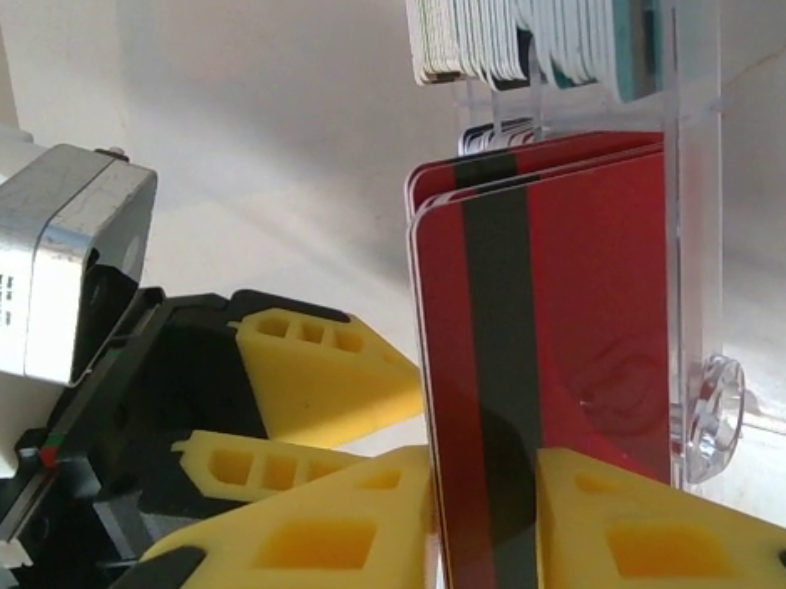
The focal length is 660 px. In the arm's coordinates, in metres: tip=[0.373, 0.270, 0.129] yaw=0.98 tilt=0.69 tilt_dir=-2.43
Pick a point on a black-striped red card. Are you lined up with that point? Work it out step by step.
Black-striped red card: at (592, 275)
Spot straight below the gripper: (489, 476)
Gap right in the image ≈ 0.009 m
Gap up in the image ≈ 0.030 m
Image right, in the arm's axes = (cos(yaw), sin(yaw)) = (cos(0.98), sin(0.98)) = (0.557, 0.830)
Image up, in the arm's axes = (-sin(yaw), cos(yaw)) = (-0.830, 0.557)
Move = gap right × image right + gap up × image up = 0.009 × (0.557, 0.830) + 0.030 × (-0.830, 0.557) = (-0.020, 0.024) m
Goal = tip + move = (0.373, 0.270) + (-0.020, 0.024) = (0.353, 0.294) m
Distance to move = √((-0.020)² + 0.024²) = 0.031 m
Lined up (within 0.02 m)? 0.031 ≥ 0.02, so no
